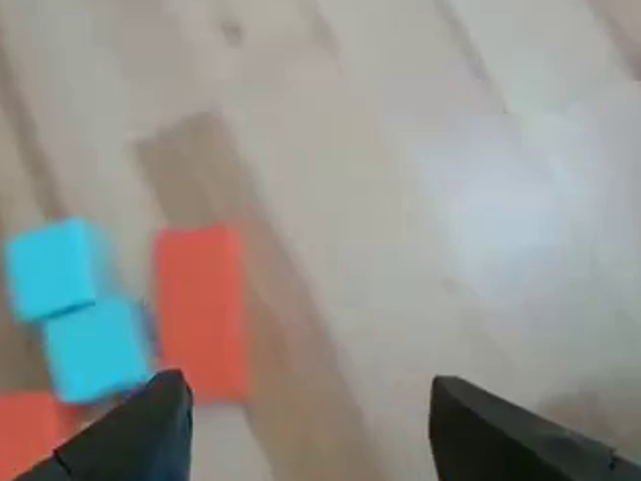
Question: Tell me how far into the scene the orange bar at <199, 311> sits, measured from the camera.
Answer: Approximately 0.225 m

Question: hey which is further back, the surface at <552, 463> or the surface at <5, 218>
Answer: The surface at <5, 218>

Question: How far is the surface at <246, 467> to the orange bar at <199, 311>?
Answer: Approximately 0.059 m

